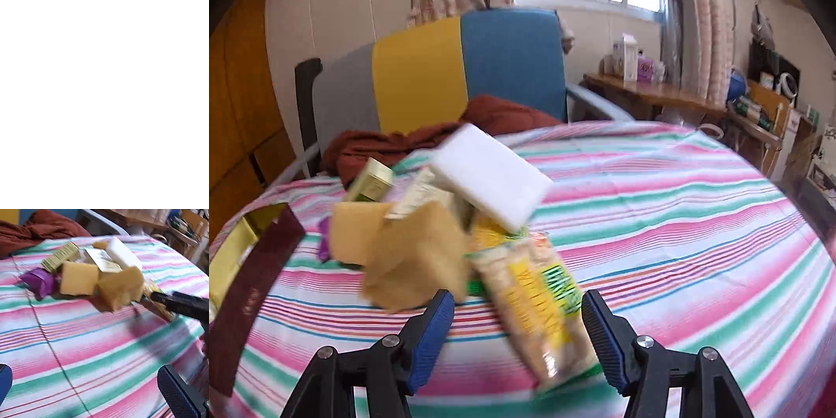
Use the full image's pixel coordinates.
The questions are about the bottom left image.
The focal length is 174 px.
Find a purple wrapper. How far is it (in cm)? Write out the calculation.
Location: (40, 281)
Endpoints: (30, 290), (48, 272)
Size in pixels = √((48 − 30)² + (290 − 272)²) = 25 px
Physical size ≈ 4.4 cm
Distance = focal length × physical size ÷ size in pixels = 174 × 4.4 ÷ 25 = 30.6 cm
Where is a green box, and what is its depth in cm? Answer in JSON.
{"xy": [59, 256], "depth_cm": 30.5}
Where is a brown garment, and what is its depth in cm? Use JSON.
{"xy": [5, 233], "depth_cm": 36.7}
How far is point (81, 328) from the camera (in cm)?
26.2
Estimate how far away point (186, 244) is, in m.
1.707
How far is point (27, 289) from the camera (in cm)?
29.8
